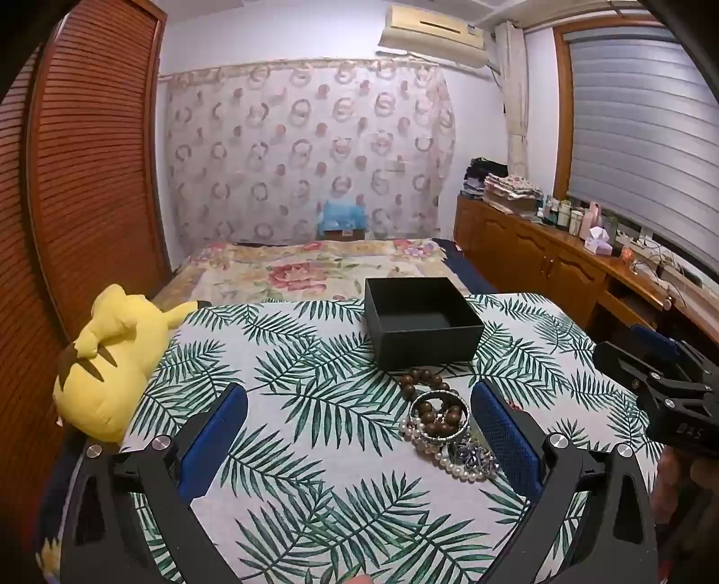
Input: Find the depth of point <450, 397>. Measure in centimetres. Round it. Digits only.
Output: 26
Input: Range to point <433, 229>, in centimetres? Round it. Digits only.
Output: 222
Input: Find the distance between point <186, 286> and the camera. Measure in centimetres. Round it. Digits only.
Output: 98
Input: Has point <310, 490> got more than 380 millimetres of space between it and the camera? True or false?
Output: False
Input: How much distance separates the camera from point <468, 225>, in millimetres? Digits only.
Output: 2052
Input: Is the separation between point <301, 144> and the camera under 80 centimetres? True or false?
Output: False
